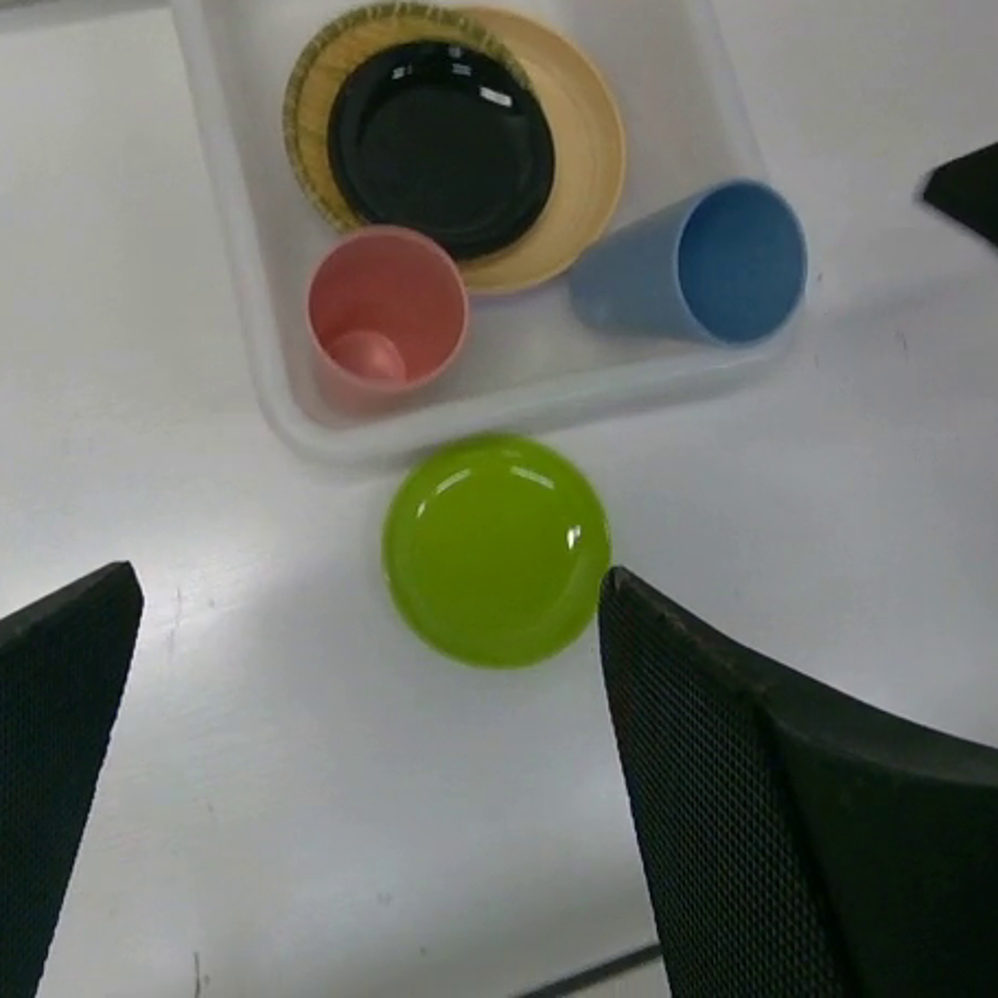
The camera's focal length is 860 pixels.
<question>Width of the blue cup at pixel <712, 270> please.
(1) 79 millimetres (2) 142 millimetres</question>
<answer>(1) 79 millimetres</answer>
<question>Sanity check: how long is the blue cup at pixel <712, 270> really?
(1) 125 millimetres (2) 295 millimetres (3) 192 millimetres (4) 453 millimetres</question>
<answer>(1) 125 millimetres</answer>
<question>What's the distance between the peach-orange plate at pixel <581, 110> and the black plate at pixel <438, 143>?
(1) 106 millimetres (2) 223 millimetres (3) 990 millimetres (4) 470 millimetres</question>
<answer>(1) 106 millimetres</answer>
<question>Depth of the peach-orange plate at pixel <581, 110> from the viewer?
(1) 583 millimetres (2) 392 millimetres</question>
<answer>(1) 583 millimetres</answer>
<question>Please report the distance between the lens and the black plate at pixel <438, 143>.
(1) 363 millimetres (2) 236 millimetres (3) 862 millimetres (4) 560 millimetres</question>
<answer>(4) 560 millimetres</answer>
